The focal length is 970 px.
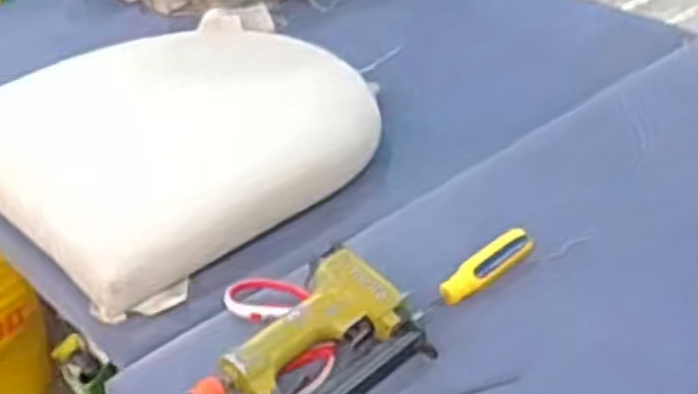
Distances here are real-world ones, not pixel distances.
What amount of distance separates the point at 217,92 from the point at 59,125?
7.03 inches

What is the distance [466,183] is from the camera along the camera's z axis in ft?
3.544

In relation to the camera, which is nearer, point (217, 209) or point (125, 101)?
point (217, 209)

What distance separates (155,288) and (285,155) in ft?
0.675

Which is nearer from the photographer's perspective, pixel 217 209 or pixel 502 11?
pixel 217 209

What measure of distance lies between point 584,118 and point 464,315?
1.287 feet

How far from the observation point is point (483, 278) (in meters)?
0.938

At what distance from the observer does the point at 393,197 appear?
107.0 centimetres

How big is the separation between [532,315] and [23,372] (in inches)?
47.19

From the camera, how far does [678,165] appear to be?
1.095 m

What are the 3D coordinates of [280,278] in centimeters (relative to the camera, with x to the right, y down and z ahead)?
(-6.7, 8.0, 95.1)

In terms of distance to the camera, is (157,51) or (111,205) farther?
(157,51)

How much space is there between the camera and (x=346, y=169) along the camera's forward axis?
106.1cm

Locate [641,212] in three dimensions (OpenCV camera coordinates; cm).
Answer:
(30.4, 1.6, 100.5)

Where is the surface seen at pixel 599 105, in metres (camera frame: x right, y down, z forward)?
(0.316, -0.116, 1.220)

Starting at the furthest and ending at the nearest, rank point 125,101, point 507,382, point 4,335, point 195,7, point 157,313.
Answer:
point 4,335
point 195,7
point 125,101
point 157,313
point 507,382

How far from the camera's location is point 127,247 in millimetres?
940

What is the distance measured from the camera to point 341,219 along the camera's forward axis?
1.042m

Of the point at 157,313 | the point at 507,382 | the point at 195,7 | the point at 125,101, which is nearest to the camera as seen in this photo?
the point at 507,382

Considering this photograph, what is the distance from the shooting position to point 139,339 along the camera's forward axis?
0.928 m

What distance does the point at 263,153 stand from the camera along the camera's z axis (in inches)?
41.18

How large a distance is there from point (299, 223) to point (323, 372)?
0.242 metres

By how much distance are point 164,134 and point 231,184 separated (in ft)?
0.366
